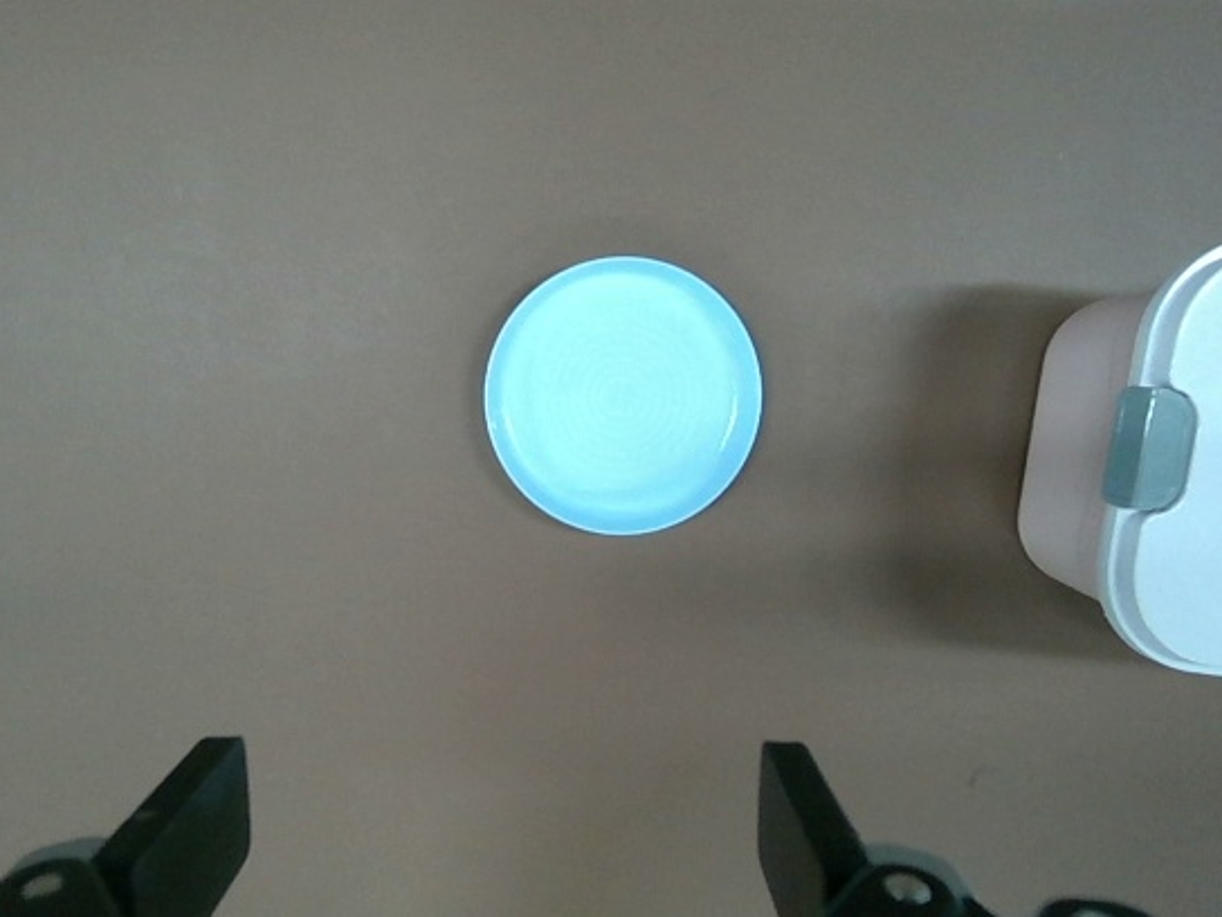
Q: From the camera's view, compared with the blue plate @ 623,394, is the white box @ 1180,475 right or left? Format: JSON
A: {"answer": "right"}
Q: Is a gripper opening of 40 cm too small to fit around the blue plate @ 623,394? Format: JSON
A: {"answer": false}
